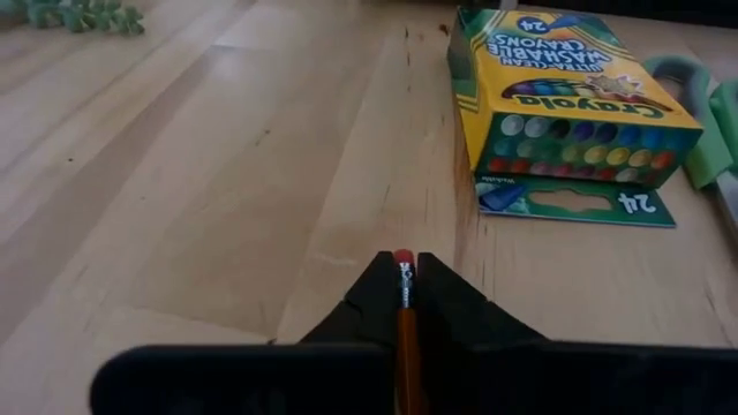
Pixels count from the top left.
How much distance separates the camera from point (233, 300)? 11 cm
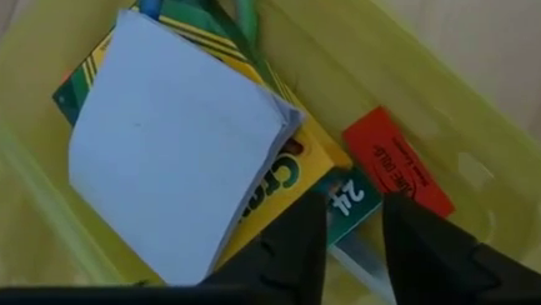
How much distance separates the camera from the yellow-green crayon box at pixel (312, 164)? 14 cm
